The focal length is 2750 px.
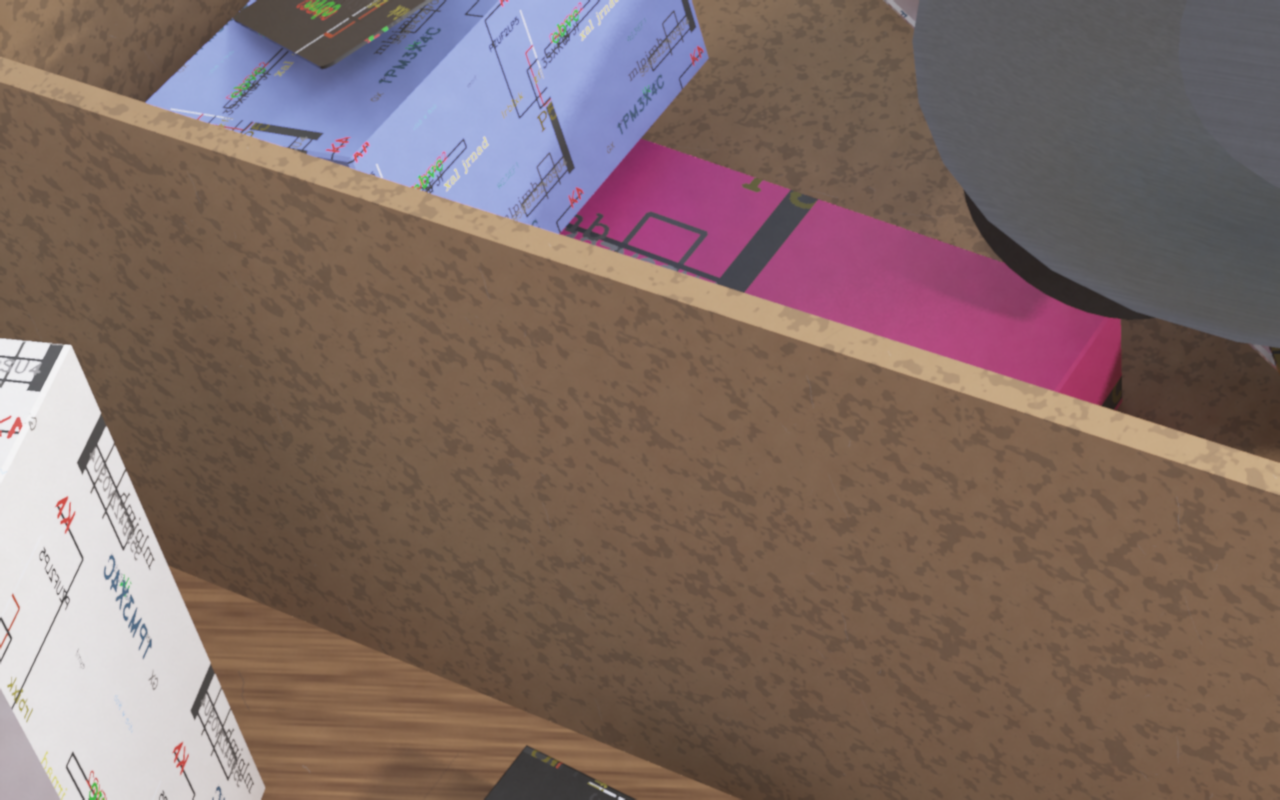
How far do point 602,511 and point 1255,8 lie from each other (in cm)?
17.9

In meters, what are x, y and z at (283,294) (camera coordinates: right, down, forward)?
(-0.074, -0.022, 0.572)

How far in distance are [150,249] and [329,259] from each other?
55mm

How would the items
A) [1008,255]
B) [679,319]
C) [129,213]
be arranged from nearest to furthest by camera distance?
[679,319] < [129,213] < [1008,255]

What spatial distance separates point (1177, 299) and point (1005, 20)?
0.11 m

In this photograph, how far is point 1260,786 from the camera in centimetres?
51.5

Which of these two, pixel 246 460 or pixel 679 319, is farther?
pixel 246 460

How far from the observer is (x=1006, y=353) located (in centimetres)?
65.3

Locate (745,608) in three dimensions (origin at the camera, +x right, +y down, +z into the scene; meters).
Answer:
(0.022, 0.043, 0.566)

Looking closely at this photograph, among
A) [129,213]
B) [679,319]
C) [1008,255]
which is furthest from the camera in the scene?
[1008,255]

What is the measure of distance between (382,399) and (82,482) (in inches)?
2.71

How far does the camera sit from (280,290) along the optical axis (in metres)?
0.57

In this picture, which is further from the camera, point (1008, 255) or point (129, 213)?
point (1008, 255)

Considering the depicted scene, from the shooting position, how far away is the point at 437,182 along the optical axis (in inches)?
25.19

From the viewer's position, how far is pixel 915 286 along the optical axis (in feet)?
2.20

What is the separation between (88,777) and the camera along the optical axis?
56.0cm

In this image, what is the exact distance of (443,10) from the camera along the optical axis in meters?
0.65

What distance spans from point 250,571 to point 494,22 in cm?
14.8

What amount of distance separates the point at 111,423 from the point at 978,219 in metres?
0.21

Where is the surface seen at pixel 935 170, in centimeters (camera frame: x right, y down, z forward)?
(8.1, -6.3, 75.1)

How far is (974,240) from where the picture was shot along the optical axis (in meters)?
0.73

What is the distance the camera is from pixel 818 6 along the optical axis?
803 millimetres
